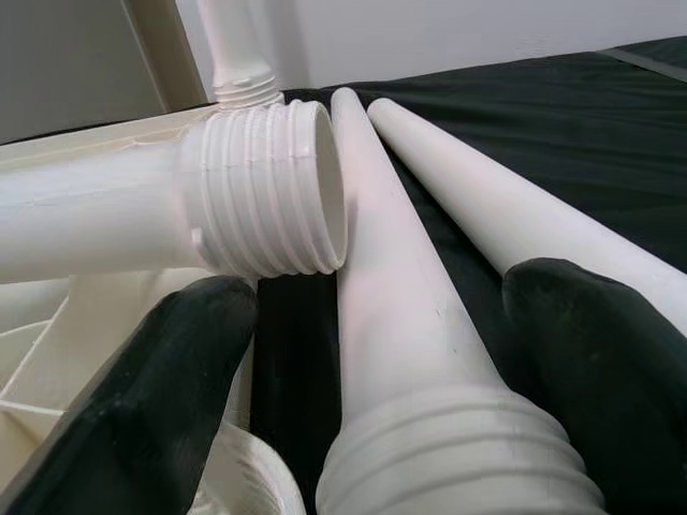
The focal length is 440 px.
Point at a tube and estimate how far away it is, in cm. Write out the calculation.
Pixel: (516, 222)
Opposite edges: (498, 270), (545, 192)
Size in the image = √((545 − 498)² + (270 − 192)²) = 91 px
Physical size ≈ 3.5 cm
Distance = focal length × physical size ÷ size in the image = 440 × 3.5 ÷ 91 = 16.9 cm
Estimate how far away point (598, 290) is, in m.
0.07
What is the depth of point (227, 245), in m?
0.10
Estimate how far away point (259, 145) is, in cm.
9.1
